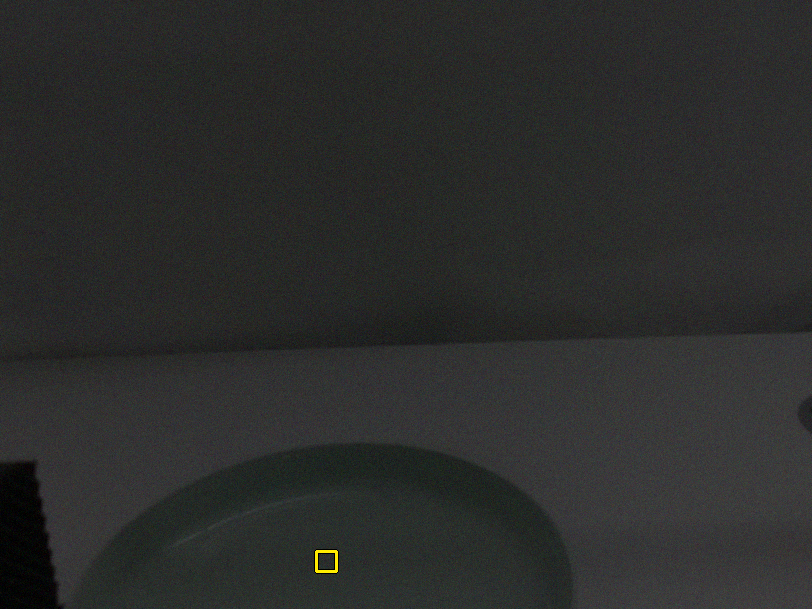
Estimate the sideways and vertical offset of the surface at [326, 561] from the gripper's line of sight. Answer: Approximately 5.4 centimetres to the left and 19.5 centimetres down.
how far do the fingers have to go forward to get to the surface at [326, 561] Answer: About 25.2 centimetres.
